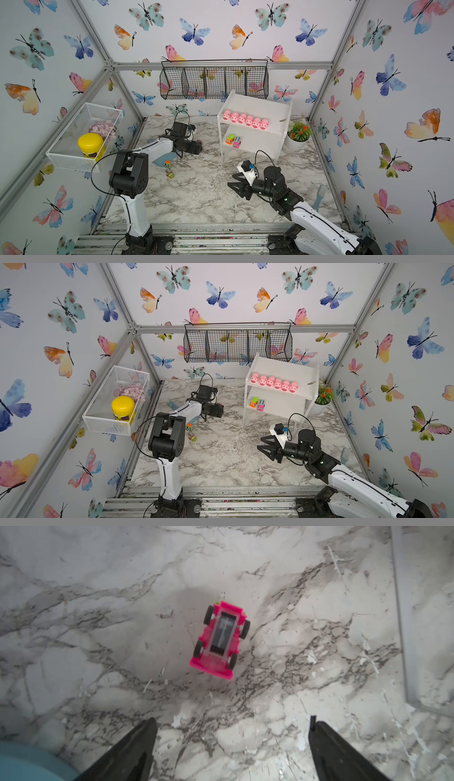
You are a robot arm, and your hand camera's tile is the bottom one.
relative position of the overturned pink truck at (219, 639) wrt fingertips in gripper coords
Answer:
Move 8 millimetres left, 30 millimetres up and 39 millimetres forward.
